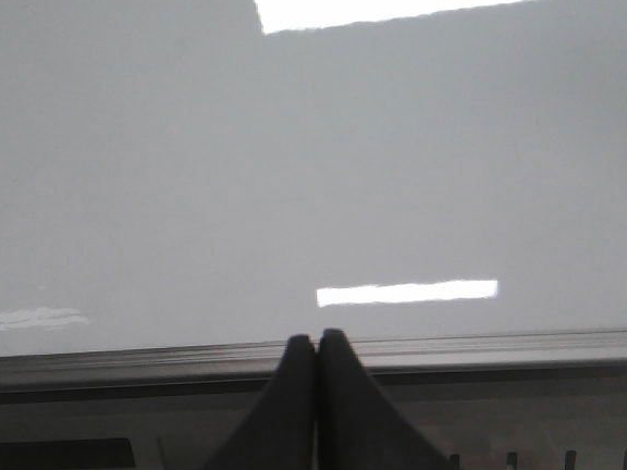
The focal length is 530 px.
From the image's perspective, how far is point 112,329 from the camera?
335mm

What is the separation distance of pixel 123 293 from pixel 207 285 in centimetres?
5.4

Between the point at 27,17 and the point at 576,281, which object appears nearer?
the point at 576,281

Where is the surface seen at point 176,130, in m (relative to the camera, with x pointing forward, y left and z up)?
(0.351, 0.090, 0.069)

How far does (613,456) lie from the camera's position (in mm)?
369

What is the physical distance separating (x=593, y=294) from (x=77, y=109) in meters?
0.345

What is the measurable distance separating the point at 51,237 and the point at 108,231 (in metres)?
0.038

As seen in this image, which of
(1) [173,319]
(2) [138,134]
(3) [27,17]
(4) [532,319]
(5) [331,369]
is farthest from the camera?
(3) [27,17]

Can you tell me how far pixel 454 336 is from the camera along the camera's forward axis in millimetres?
312

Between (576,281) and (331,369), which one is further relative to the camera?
(576,281)

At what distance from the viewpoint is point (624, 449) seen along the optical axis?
36.6cm

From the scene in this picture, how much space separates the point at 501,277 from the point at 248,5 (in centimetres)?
24.0

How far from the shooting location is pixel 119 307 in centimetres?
33.7

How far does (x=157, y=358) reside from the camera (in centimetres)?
32.7

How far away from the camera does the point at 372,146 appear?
0.333 metres

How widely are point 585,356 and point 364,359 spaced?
122mm

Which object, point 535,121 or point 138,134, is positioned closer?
point 535,121

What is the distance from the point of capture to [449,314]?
1.030ft

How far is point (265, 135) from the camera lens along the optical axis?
34.3 cm

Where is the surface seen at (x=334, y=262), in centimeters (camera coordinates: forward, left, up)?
(32.6, -1.3, -1.7)

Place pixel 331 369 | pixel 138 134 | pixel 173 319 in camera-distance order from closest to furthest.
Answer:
pixel 331 369, pixel 173 319, pixel 138 134

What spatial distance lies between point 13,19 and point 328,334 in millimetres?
381

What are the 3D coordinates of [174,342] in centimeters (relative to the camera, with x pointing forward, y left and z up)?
(33.0, 8.5, -6.6)
